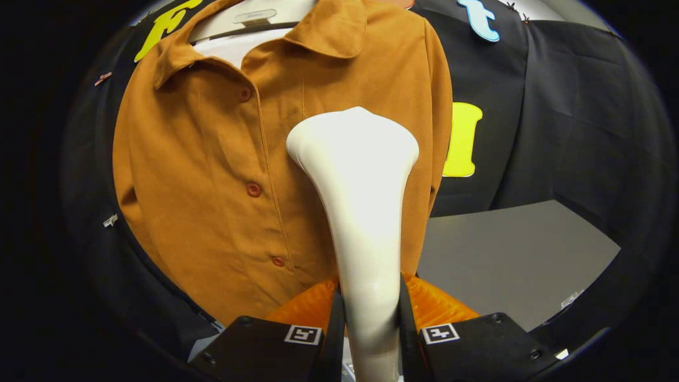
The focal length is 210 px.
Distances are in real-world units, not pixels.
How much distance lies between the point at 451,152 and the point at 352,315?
0.74 meters

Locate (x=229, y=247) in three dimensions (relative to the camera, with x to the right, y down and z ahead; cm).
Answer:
(-12.8, 7.4, 21.3)

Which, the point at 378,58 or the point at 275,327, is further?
the point at 378,58

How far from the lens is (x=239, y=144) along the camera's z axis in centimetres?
17.2

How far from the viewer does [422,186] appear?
19.1 centimetres

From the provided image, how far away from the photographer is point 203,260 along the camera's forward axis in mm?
212

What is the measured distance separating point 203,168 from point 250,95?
0.308 feet

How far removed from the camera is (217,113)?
15.8cm

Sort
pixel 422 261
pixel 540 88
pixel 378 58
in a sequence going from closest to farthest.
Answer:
pixel 378 58
pixel 422 261
pixel 540 88

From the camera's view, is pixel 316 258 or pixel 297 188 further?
pixel 316 258

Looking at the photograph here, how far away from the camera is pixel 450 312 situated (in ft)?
0.26

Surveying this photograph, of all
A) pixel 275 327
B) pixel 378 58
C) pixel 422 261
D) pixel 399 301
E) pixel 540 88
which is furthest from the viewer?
pixel 540 88

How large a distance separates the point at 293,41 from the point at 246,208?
0.17m

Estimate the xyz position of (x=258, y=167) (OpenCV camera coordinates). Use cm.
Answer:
(-7.3, -2.3, 18.2)

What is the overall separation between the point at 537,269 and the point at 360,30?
430 millimetres

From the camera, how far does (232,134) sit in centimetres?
16.8

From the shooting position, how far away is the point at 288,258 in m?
0.22

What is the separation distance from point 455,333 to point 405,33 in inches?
10.47

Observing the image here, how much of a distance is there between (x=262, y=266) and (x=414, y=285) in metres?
0.18

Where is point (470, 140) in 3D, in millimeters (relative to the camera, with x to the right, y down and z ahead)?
(487, -223, 674)

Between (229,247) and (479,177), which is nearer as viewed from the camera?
(229,247)

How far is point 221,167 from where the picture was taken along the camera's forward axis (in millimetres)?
180

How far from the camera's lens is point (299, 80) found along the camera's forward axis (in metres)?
0.16
